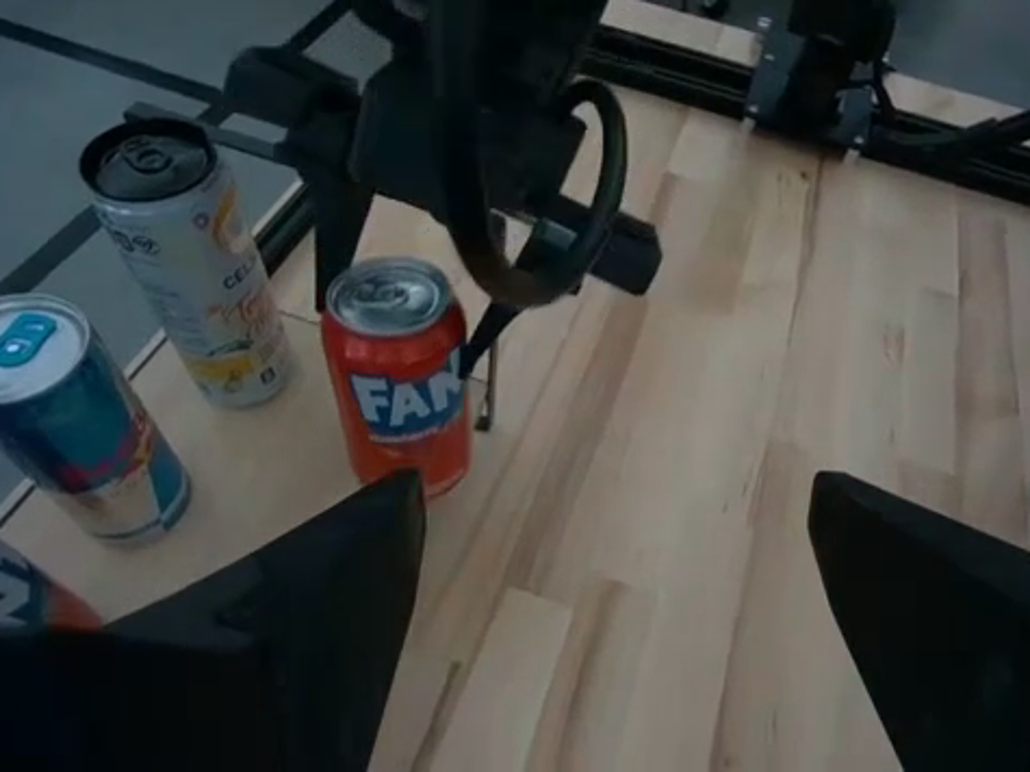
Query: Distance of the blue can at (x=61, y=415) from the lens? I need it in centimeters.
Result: 26.6 cm
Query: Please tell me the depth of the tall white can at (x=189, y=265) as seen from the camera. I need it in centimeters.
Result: 31.4 cm
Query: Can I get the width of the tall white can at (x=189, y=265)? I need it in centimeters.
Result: 5.4 cm
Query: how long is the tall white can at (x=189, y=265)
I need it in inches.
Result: 6.1 in
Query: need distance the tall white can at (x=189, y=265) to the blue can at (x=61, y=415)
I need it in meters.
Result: 0.084 m
